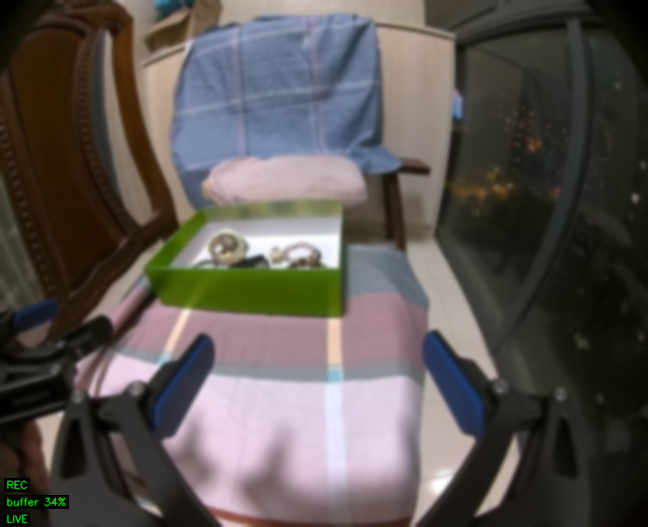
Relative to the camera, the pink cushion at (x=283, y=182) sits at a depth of 50.5 cm.
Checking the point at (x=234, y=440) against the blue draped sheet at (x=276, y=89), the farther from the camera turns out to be the blue draped sheet at (x=276, y=89).
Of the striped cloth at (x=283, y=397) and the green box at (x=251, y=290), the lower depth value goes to the striped cloth.
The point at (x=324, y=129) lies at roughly 95.7 cm from the camera.
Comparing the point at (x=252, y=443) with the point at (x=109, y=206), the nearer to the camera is the point at (x=252, y=443).
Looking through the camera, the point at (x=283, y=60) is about 78.4 cm away.
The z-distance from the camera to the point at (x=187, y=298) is 30.7 cm.
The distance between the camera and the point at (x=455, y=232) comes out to 107.8 cm.
